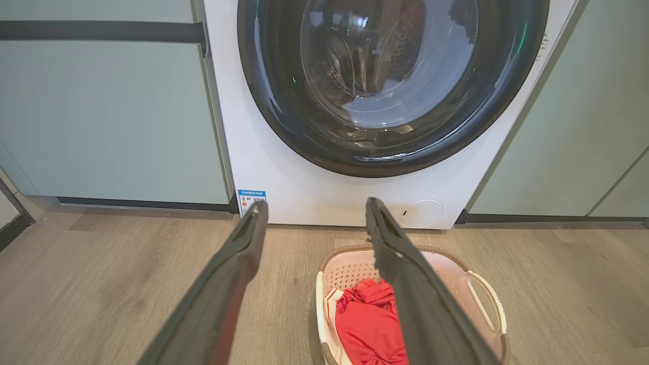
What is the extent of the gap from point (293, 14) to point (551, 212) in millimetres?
875

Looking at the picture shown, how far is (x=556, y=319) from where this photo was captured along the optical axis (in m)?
0.55

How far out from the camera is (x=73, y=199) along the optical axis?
649mm

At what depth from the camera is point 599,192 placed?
0.67 m

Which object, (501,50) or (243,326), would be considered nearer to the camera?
(501,50)

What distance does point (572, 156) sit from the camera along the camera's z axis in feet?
1.92

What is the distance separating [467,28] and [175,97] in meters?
0.53

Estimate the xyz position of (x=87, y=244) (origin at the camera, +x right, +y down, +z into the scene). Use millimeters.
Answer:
(-608, 177, 617)

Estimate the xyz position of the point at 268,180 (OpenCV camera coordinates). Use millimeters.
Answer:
(-127, 12, 581)

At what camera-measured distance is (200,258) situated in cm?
61.1

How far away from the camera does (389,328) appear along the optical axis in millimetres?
445

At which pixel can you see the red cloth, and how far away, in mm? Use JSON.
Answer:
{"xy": [367, 320], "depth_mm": 456}

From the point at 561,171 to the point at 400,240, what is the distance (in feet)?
2.60

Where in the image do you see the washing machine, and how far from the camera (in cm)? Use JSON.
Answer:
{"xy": [304, 197], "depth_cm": 61.8}

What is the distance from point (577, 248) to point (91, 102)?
132.3 cm

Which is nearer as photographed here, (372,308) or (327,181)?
(372,308)

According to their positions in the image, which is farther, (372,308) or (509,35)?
(372,308)

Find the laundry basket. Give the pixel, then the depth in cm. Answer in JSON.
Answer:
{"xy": [350, 271], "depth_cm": 50.5}

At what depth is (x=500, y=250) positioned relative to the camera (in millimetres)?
705

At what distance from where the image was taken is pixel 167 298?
0.53m
